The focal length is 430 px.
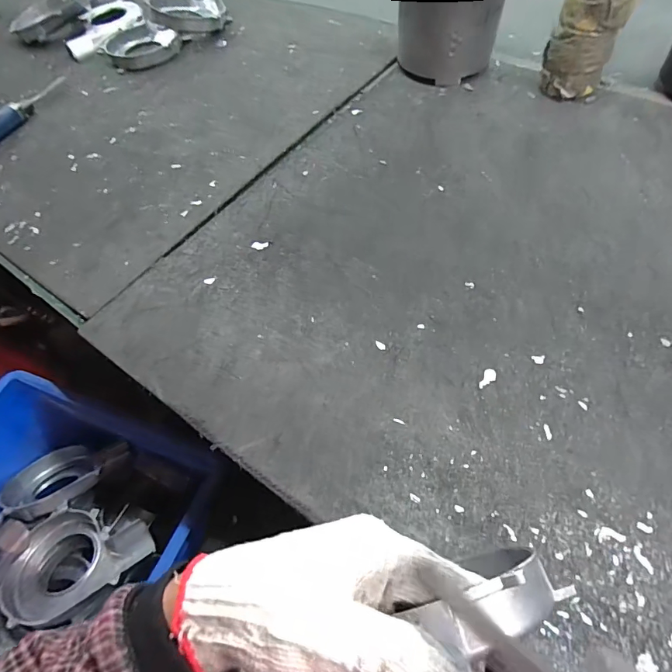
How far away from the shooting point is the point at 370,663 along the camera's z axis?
195 mm

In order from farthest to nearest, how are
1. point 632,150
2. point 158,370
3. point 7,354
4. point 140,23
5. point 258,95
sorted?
point 7,354 → point 140,23 → point 258,95 → point 632,150 → point 158,370

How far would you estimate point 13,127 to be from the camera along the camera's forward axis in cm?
79.0

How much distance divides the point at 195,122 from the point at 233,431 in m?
0.574

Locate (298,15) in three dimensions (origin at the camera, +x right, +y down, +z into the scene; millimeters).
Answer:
(-81, -692, 936)

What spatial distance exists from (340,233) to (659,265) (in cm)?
38.2

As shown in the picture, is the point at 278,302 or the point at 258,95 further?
the point at 258,95

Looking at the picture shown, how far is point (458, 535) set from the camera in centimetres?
36.6

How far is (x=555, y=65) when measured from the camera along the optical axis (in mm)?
672

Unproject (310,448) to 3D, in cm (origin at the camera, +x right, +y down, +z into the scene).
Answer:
(-2.5, 10.7, 41.5)

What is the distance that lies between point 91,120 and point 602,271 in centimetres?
87.4

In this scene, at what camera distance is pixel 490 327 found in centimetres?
47.7

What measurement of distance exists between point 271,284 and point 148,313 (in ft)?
0.489

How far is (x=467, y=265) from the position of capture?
20.58 inches

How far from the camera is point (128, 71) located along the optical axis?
33.95 inches

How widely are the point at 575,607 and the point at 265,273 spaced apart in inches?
17.58

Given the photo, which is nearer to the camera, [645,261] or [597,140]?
[645,261]

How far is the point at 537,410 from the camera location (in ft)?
1.378

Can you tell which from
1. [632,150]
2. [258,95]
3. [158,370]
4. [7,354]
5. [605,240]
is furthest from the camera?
[7,354]

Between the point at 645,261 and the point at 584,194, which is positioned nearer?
the point at 645,261

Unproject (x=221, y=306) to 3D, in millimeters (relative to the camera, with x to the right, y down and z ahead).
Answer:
(-135, -34, 513)

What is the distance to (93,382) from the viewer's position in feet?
4.662

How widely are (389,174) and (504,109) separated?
0.796 feet
